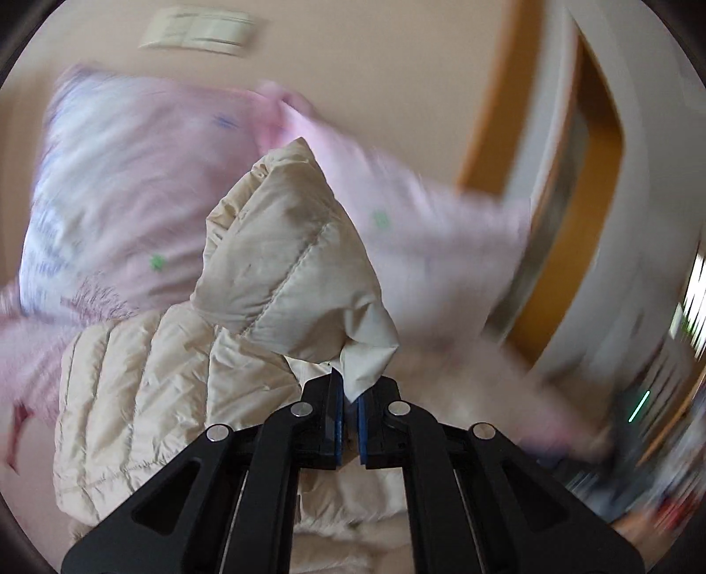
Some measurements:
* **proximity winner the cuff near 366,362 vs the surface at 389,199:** the cuff near 366,362
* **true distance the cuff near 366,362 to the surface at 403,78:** 506 millimetres
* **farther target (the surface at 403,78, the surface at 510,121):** the surface at 510,121
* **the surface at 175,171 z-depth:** 262 millimetres
